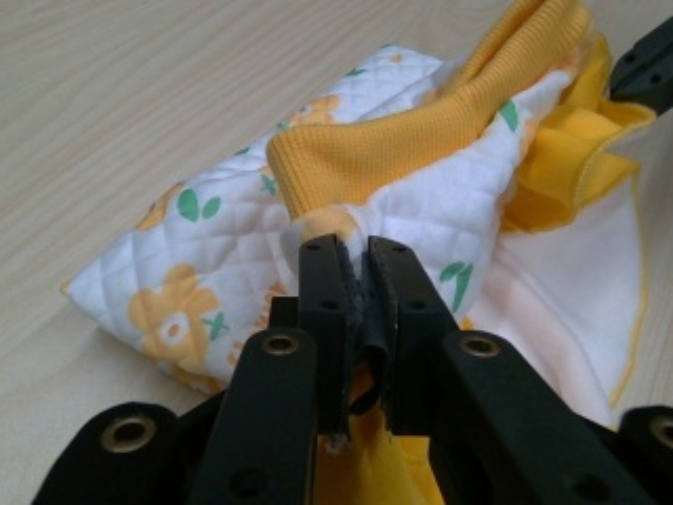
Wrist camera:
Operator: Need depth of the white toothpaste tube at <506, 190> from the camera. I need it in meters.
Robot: No white toothpaste tube in view, so I can't say.
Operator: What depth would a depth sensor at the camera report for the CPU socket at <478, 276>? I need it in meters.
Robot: I don't see any CPU socket in this image.
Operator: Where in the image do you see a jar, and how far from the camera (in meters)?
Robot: The camera can't see the jar from here.
Operator: The point at <217, 78> and the point at <70, 400>: which of them is farther from the lens?
Robot: the point at <217, 78>
Operator: how about the point at <133, 320>, is it farther than 0.1 m from the camera
Answer yes or no.
Robot: yes
